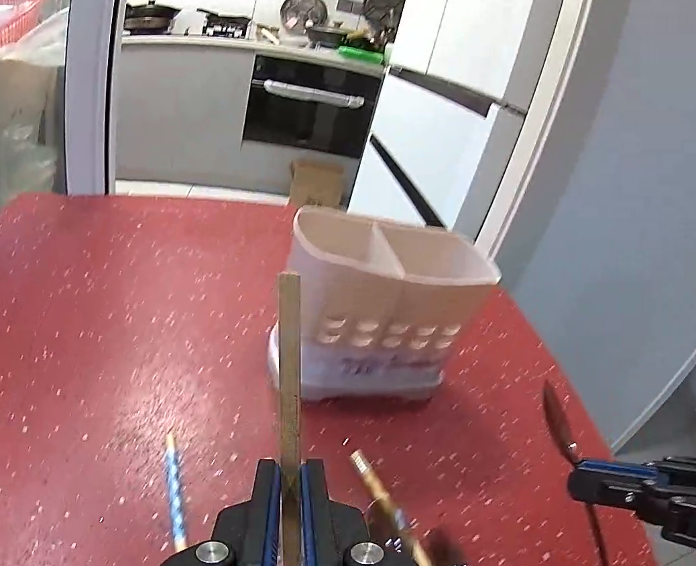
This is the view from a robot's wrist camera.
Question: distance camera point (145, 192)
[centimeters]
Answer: 181.3

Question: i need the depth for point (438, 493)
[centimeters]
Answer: 28.1

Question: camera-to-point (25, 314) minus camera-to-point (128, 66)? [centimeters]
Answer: -127.7

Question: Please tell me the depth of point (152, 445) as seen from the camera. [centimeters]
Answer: 24.7

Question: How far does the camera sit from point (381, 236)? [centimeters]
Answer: 31.6

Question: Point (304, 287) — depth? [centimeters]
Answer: 27.2

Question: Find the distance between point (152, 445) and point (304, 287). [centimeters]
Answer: 15.3

